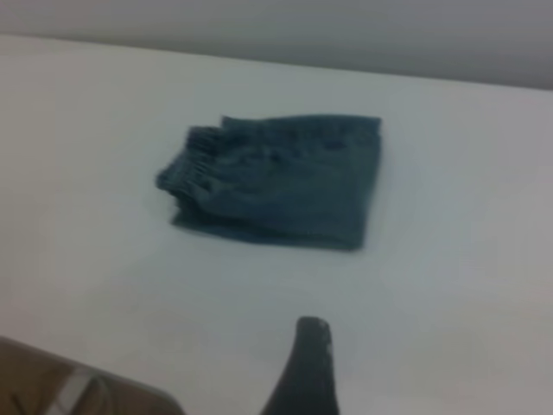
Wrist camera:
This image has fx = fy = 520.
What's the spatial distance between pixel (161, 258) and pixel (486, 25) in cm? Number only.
58.3
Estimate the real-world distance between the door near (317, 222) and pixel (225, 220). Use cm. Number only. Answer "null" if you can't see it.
null
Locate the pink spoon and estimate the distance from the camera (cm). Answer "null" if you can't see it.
null
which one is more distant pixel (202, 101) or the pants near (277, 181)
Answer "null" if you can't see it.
pixel (202, 101)
